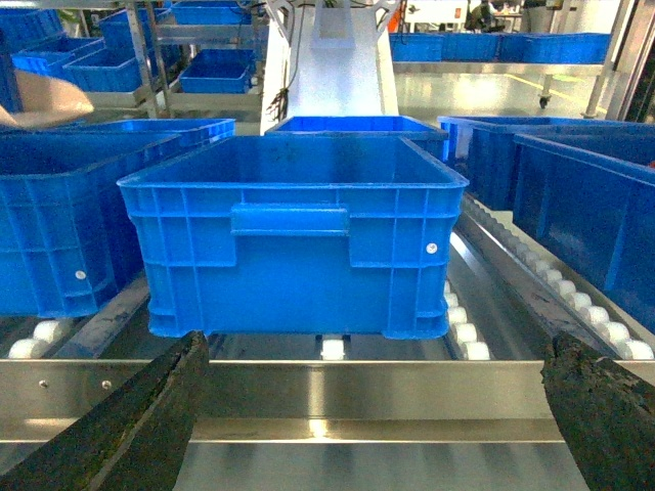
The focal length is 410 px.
Set the gripper width for the handle near (x=253, y=219): how wide is it, in cm? Answer: 2.8 cm.
The crate near (x=280, y=234) — depth, in cm? Answer: 36.1 cm.
What's the length of the vector from the handle near (x=253, y=219) to the crate near (x=280, y=234), in cm? Answer: 2.7 cm.
In the real world, how long is the handle near (x=253, y=219), in cm? Answer: 10.2 cm.
